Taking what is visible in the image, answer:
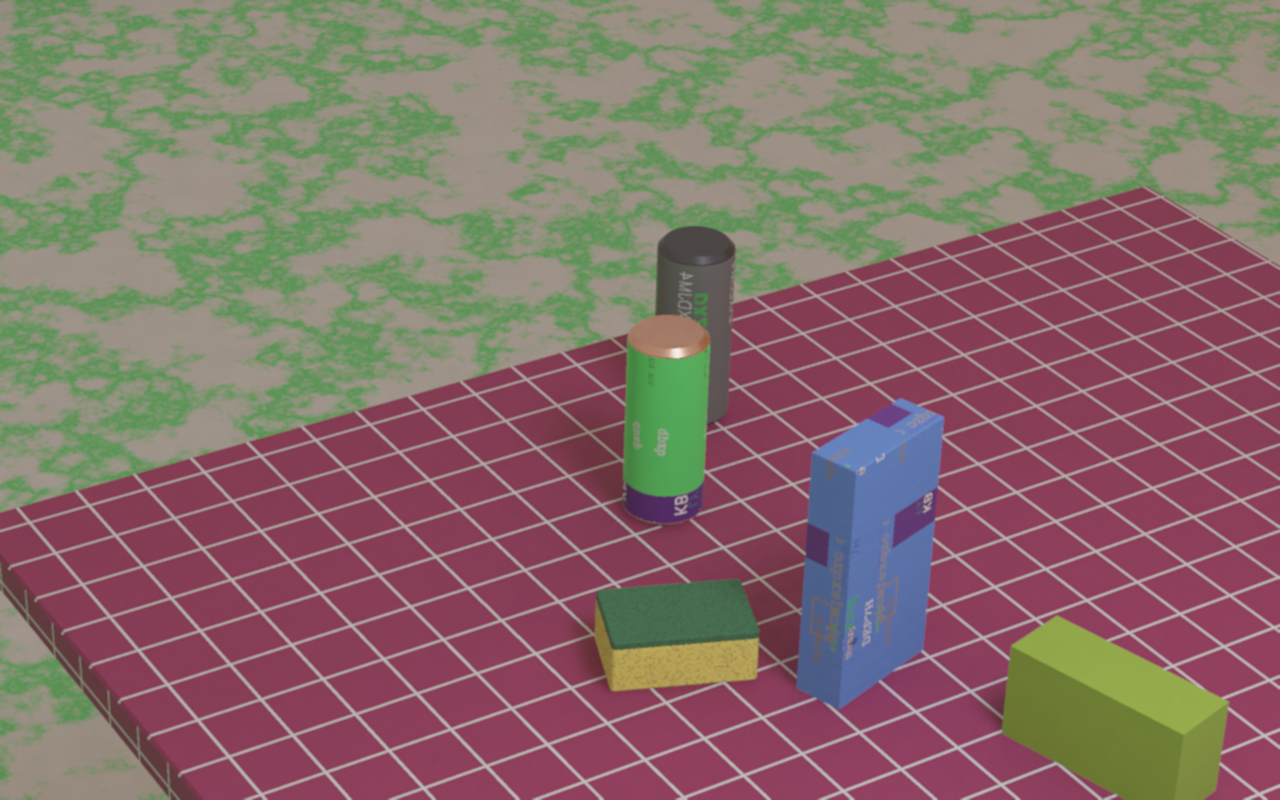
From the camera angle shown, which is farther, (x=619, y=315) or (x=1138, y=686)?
(x=619, y=315)

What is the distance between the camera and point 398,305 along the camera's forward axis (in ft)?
12.012

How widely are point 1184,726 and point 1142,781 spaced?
4.9 cm

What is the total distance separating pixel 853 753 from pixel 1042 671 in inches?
4.81

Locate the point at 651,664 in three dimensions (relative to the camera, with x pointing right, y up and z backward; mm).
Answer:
(7, -160, -1932)

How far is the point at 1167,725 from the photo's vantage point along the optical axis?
181.8 cm

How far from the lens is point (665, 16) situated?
14.408 ft

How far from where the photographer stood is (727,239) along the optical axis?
85.26 inches

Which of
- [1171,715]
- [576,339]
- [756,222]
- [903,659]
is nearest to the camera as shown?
[1171,715]

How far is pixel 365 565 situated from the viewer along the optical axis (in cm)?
205.1

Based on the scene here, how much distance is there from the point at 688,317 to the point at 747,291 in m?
1.556

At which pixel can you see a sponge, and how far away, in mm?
[676,634], 1929 mm

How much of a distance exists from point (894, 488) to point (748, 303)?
0.503m

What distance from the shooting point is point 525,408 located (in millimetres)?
2227

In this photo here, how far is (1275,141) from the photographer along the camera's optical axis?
4.104 metres

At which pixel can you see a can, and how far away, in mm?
(665, 419), 2055 mm

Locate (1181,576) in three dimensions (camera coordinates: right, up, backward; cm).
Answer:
(35.0, -11.4, -206.8)

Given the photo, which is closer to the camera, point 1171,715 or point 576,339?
point 1171,715

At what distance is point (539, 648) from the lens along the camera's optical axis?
197.7cm
